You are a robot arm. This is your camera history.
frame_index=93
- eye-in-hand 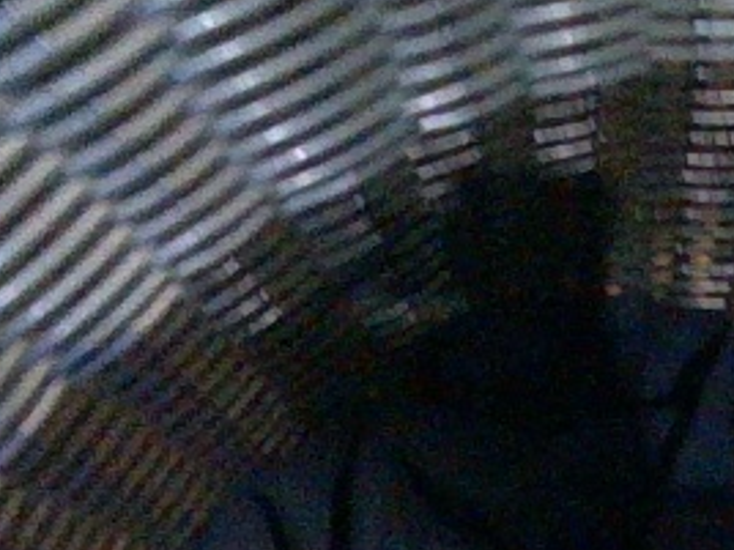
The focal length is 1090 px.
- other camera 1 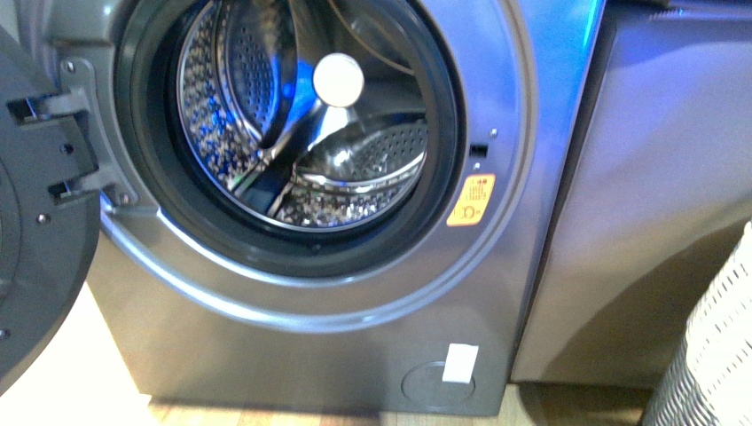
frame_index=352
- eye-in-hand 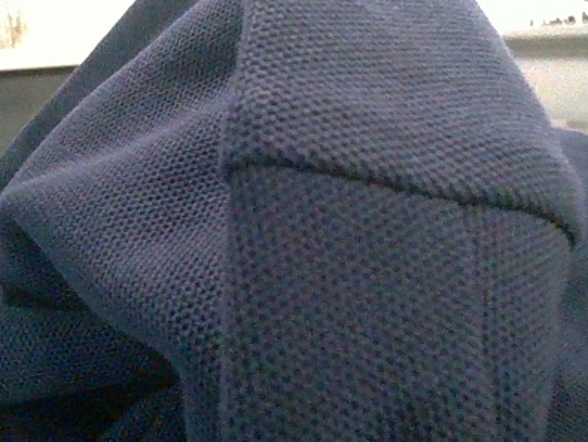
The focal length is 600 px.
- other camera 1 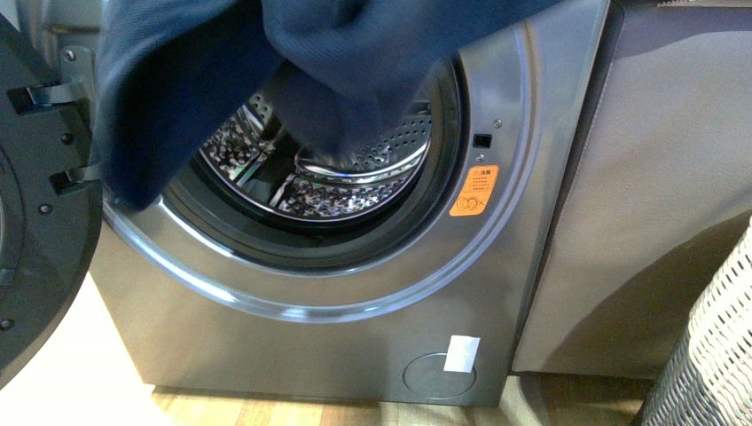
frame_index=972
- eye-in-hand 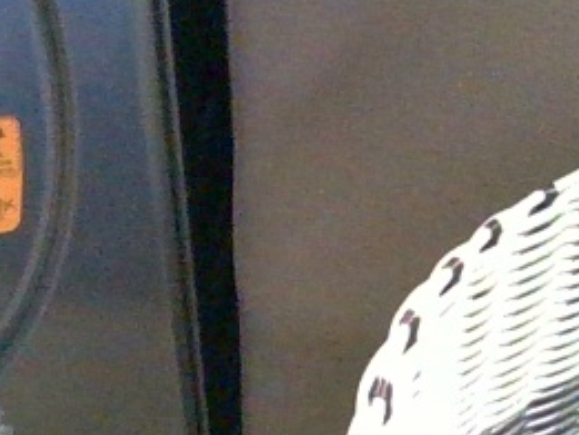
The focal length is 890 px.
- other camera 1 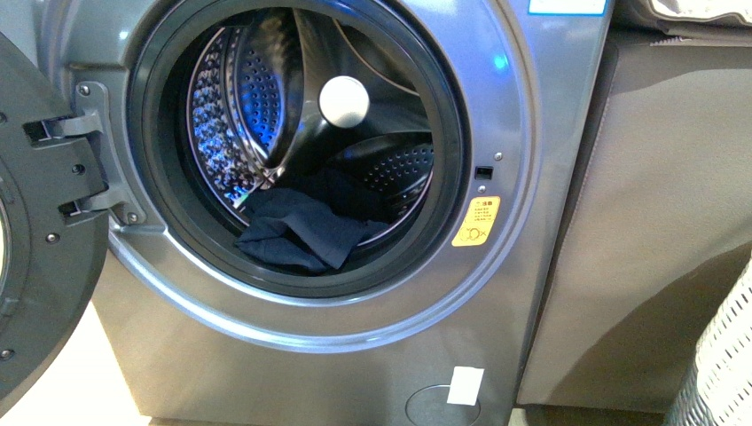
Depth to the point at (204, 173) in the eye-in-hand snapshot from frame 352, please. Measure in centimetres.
7.1
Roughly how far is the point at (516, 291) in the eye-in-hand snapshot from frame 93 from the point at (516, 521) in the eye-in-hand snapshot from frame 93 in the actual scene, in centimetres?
7.2
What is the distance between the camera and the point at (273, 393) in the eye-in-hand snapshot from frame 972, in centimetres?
50.3
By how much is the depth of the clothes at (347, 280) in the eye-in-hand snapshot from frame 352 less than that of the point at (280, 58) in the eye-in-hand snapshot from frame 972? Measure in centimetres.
34.3
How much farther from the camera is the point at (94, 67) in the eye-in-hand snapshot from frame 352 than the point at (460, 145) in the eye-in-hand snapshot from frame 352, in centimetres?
4.4
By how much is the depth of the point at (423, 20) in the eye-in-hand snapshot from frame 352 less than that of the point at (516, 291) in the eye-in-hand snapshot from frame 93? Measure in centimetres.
26.3
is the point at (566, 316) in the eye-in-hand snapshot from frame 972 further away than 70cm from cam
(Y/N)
N
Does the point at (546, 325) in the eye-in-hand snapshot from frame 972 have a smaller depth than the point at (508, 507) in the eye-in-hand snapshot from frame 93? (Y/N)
N
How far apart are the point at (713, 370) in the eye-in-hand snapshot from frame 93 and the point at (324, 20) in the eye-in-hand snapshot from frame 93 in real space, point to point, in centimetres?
15.5
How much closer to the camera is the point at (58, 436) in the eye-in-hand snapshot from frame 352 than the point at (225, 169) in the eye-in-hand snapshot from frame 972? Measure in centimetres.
36.6
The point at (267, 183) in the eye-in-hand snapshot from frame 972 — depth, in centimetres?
43.7
